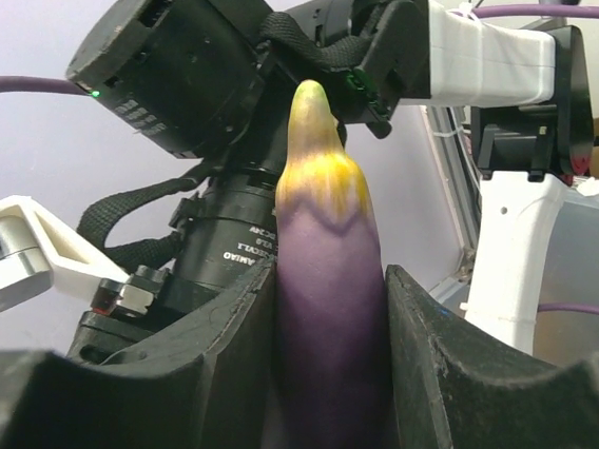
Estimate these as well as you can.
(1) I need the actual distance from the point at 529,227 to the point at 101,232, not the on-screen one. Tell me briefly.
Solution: The distance is about 13.1 inches.
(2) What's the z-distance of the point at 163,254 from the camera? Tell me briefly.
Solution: 7.6 inches from the camera.
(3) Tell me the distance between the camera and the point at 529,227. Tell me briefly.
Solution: Estimated at 14.5 inches.
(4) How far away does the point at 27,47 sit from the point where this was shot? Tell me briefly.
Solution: Depth: 16.6 inches.
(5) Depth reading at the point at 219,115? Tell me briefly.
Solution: Roughly 6.8 inches from the viewpoint.
